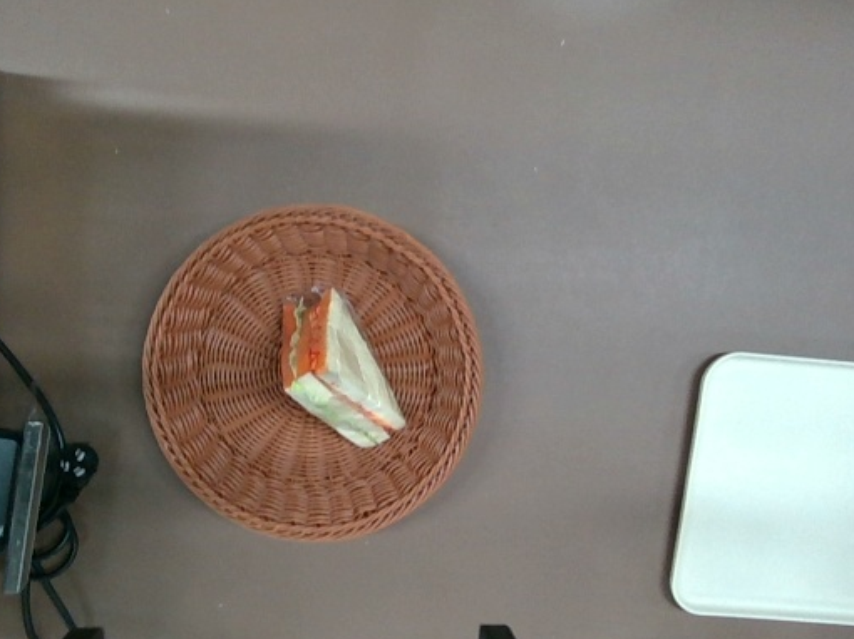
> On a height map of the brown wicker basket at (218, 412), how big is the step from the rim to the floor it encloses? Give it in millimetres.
43
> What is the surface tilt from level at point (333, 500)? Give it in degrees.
50
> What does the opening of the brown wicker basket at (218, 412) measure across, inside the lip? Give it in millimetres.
272
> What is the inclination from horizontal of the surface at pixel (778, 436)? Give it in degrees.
0
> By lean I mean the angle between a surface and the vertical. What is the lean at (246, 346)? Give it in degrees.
88
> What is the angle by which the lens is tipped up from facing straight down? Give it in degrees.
6
